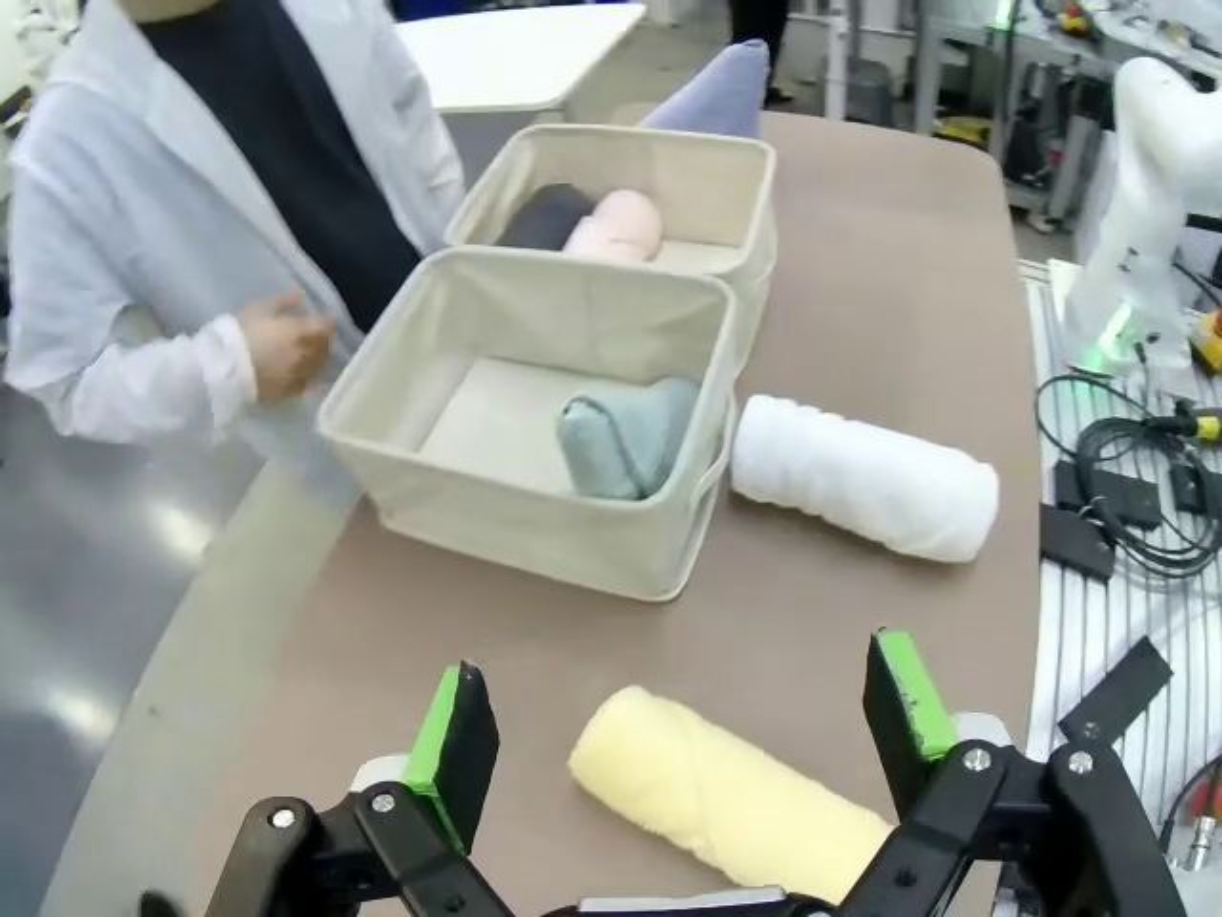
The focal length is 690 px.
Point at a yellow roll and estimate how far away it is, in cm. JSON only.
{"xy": [655, 763], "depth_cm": 38.9}
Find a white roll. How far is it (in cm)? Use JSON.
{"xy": [913, 495], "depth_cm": 47.3}
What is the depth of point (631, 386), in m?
0.644
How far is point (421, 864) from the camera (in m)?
0.079
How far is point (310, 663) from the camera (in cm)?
52.4
